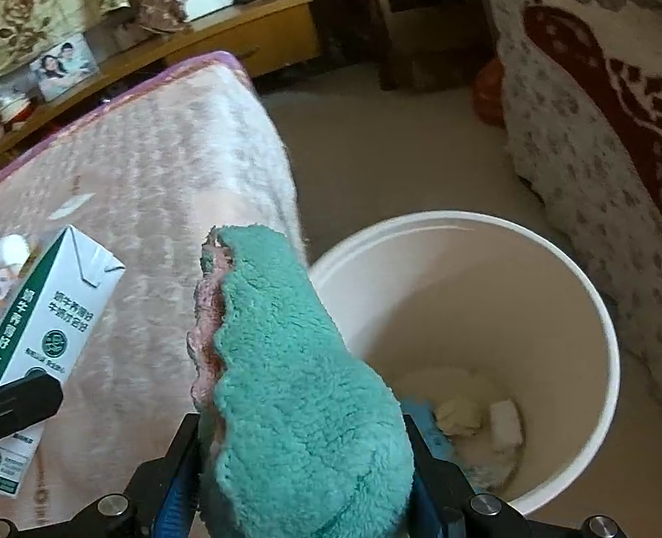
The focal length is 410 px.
**Tell me whether the spot at pixel (341, 181) is closer to the camera than the spot at pixel (115, 333). Write 1 for yes and 0 for no.**
0

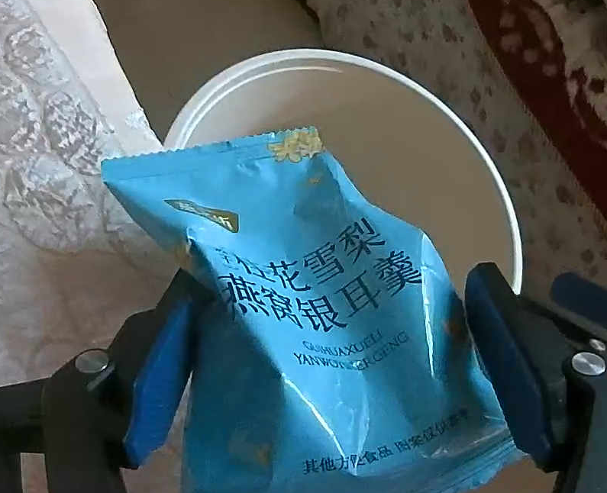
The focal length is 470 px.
**Tell me whether the white bucket at (487, 171) is closer to the camera than the blue snack packet at (323, 339). Write 1 for yes and 0 for no.**
0

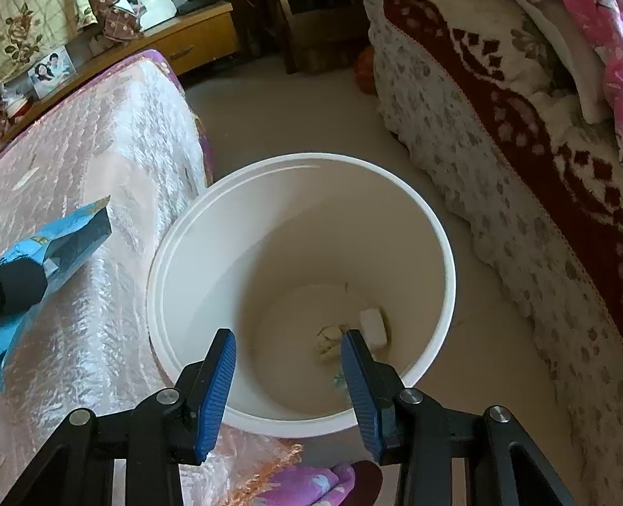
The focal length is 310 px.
**Tell me whether the spot at pixel (170, 37) is closer to the camera than the pink quilted bed at (97, 187). Write 1 for yes and 0 for no.**
0

